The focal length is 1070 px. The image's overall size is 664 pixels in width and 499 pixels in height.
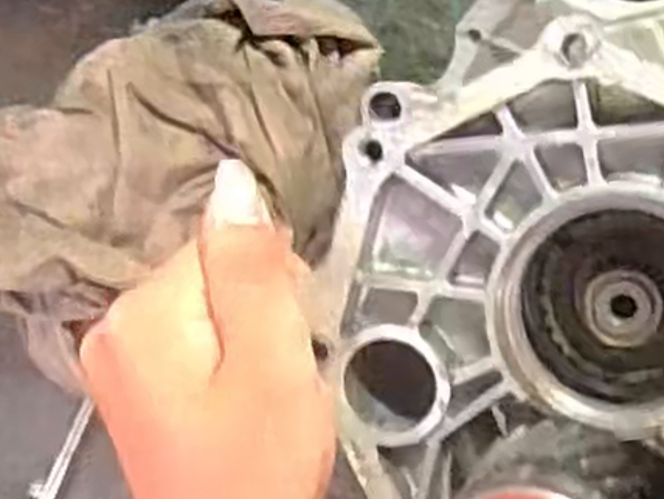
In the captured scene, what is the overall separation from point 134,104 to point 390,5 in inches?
7.03

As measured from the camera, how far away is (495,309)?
0.317m

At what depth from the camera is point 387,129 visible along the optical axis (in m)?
0.317

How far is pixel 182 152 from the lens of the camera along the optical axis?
65.1 centimetres

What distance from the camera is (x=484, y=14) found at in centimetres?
60.7

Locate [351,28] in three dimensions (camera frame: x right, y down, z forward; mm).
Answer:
(12, -134, 658)

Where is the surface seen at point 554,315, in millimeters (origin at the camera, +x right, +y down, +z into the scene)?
(73, 22, 349)

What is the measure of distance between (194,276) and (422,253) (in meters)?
0.068

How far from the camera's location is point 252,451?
0.311 m

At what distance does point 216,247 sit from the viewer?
0.327 metres

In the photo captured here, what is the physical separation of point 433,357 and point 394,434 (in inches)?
1.18

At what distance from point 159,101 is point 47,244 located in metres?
0.107

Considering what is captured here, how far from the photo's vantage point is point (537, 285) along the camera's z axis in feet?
1.148

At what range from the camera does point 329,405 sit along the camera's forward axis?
0.327 metres

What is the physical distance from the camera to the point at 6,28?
76.9 cm

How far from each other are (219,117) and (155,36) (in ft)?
0.205

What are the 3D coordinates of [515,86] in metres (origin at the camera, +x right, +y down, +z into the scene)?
(0.052, -0.046, 0.299)

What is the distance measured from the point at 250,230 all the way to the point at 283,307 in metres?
0.026
